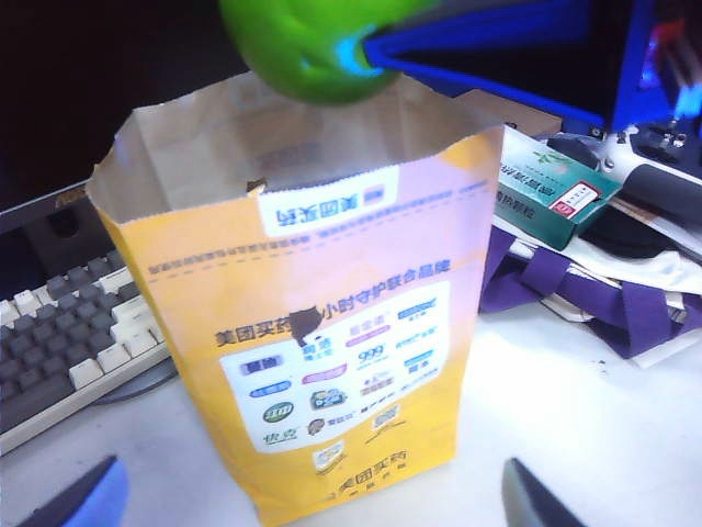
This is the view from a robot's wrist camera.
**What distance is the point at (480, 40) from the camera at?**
~15.2 centimeters

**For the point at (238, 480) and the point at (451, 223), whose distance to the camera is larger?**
The point at (238, 480)

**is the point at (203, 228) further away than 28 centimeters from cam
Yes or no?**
No

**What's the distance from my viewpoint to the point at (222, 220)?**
~17.6 centimeters

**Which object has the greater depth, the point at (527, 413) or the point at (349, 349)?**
The point at (527, 413)

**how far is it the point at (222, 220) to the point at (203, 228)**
~0.7 centimeters

